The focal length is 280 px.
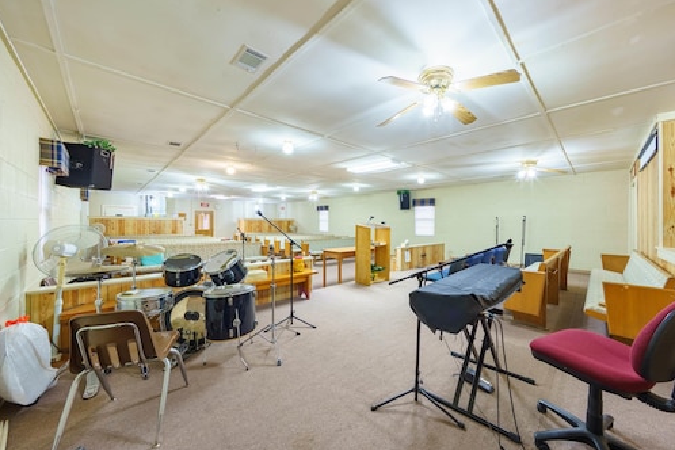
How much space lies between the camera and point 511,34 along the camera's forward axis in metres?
1.54

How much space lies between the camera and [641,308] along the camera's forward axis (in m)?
2.19

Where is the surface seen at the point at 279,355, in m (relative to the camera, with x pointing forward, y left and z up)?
(2.69, 0.51, -1.23)

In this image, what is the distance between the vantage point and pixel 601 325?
10.3 feet

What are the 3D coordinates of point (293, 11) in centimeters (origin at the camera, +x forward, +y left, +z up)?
(149, 22, 114)

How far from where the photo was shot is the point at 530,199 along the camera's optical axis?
6.48m

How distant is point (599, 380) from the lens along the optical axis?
47.2 inches

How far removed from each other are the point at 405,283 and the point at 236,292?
153 inches

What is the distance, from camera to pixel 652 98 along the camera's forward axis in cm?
219

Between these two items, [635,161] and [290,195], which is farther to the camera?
[290,195]

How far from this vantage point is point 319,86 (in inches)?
88.6

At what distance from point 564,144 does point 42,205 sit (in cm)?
619

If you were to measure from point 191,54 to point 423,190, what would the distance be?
740cm

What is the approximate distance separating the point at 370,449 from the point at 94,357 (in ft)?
5.44

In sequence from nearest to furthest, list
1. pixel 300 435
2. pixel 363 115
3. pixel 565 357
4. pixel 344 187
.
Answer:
pixel 565 357 → pixel 300 435 → pixel 363 115 → pixel 344 187

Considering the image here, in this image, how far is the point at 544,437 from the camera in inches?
56.9

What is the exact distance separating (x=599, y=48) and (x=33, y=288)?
15.7 feet

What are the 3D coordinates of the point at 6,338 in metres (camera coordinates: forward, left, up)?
(1.95, 2.04, -0.70)

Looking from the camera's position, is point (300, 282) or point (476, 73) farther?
point (300, 282)

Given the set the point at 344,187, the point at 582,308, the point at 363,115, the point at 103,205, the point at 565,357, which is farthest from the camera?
the point at 103,205

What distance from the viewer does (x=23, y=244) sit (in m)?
2.49

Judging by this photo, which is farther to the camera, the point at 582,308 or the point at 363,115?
the point at 582,308

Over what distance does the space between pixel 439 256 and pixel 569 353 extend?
22.1ft
